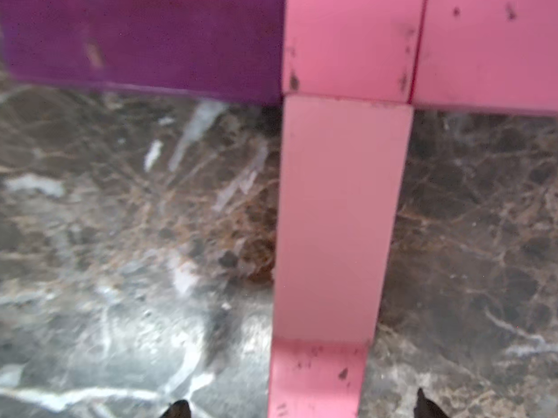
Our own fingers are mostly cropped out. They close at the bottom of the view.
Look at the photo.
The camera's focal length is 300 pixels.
[INFO] the light pink block located at (353, 7) depth along approach from fingertips (millimetres): 14
[INFO] gripper line to the dark purple block located at (159, 28), vertical (wrist cam) (millimetres; use signs: + is down): -97
[INFO] the dark purple block located at (159, 28) side relative to gripper (left/right): left
[INFO] pre-approach TCP alignment for the light pink block located at (353, 7) (millimetres; positive means left and down): [-10, -100]
[INFO] forward gap from the jaw tips along the tool axis to the dark purple block located at (159, 28) (millimetres): 13
